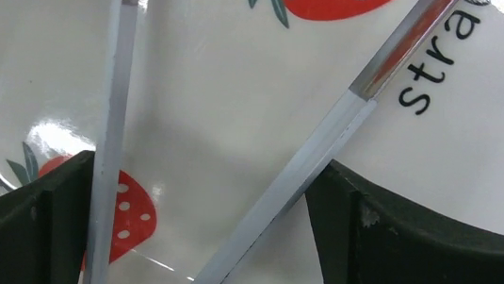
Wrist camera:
Question: How far is the strawberry-print tray at pixel (273, 8) from the end of the gripper fingers? Round it.
Answer: I'd put it at 6 centimeters.

